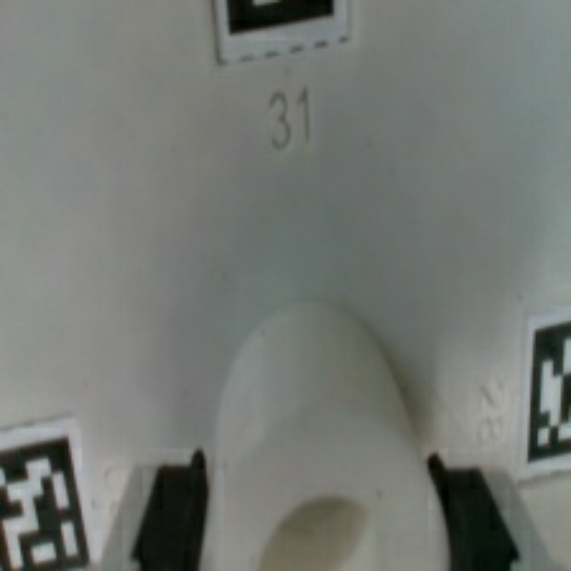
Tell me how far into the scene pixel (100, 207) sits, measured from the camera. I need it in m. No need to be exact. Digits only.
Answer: 0.08
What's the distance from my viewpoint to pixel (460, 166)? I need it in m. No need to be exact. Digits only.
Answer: 0.08
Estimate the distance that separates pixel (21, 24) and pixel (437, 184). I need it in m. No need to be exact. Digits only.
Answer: 0.08
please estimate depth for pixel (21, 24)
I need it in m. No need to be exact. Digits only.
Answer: 0.07
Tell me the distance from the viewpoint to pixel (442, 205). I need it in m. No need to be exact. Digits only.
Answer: 0.08
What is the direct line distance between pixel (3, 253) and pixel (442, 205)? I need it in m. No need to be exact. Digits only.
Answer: 0.09
